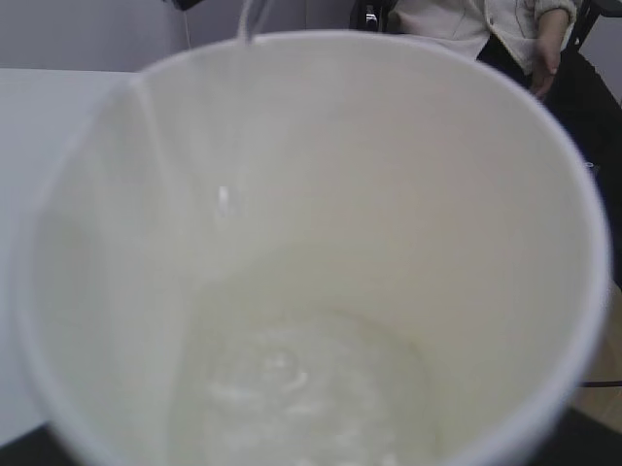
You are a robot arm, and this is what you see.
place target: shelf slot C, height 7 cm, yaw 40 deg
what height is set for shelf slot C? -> 7 cm
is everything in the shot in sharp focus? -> No, the close foreground is blurry
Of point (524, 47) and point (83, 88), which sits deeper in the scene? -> point (524, 47)
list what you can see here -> white cup, clear liquid, seated person, dark chair, pale surface, gripper parts
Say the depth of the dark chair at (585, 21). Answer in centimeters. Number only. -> 103.5
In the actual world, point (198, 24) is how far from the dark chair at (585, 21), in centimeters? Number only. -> 93.3
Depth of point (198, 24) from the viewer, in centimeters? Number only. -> 129.4
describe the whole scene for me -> A white cup fills most of the view, with a thin stream of clear liquid pouring into it and pooling at the bottom. Behind it there's a pale flat surface on the left and a seated person in a light top and dark trousers at the upper right. Dark gripper parts show at the bottom corners.
